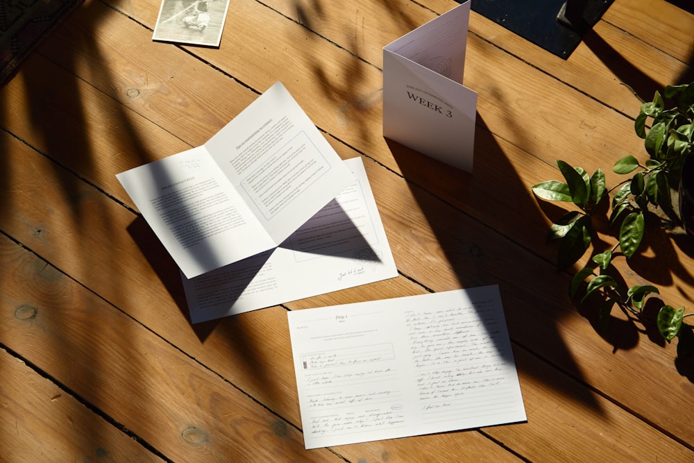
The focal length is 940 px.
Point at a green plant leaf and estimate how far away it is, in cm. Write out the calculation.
Pixel: (574, 243)
Edges: (560, 269), (588, 217)
Apparent span = √((588 - 560)² + (269 - 217)²) = 59 px
Real span ≈ 7.6 cm
Distance = focal length · real span / apparent span = 940 · 7.6 / 59 = 121.1 cm
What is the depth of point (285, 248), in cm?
125.1
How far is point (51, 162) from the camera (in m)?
1.304
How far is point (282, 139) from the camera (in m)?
1.253
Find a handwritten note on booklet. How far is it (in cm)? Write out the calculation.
Pixel: (404, 367)
Edges: (296, 377), (511, 357)
Apparent span = √((511 - 296)² + (377 - 357)²) = 216 px
Real span ≈ 27.8 cm
Distance = focal length · real span / apparent span = 940 · 27.8 / 216 = 121.0 cm
